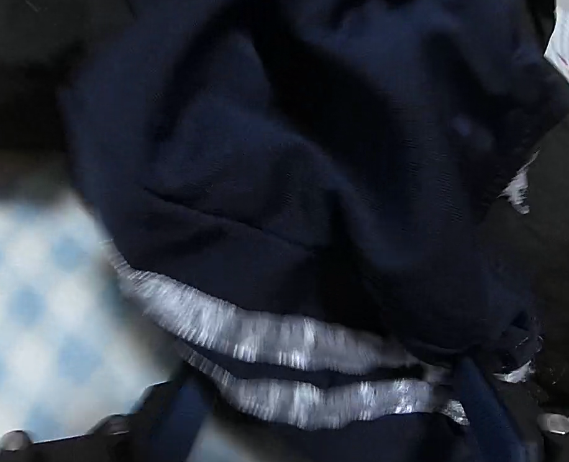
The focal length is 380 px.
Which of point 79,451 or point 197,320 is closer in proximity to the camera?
point 79,451

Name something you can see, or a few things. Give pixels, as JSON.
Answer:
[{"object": "navy garment", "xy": [281, 113]}]

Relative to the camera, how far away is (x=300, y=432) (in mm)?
116

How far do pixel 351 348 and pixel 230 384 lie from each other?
38 millimetres

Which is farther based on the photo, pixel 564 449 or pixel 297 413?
pixel 297 413

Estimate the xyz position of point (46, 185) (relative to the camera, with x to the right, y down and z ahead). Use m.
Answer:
(-0.116, -0.023, 0.160)

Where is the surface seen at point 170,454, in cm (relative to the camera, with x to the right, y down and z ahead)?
(-3.0, 5.5, 8.1)

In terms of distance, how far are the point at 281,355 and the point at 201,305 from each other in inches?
1.03

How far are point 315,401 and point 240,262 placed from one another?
49 millimetres

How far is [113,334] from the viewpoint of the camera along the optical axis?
0.441ft

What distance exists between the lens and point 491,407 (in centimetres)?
7.8

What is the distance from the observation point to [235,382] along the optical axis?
0.352 ft

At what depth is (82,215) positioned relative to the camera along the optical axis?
159 mm

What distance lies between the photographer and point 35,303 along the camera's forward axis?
0.425ft

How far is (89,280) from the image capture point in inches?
5.55

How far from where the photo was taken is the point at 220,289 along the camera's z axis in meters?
0.100

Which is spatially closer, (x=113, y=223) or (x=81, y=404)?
(x=113, y=223)

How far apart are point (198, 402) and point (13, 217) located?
0.403ft
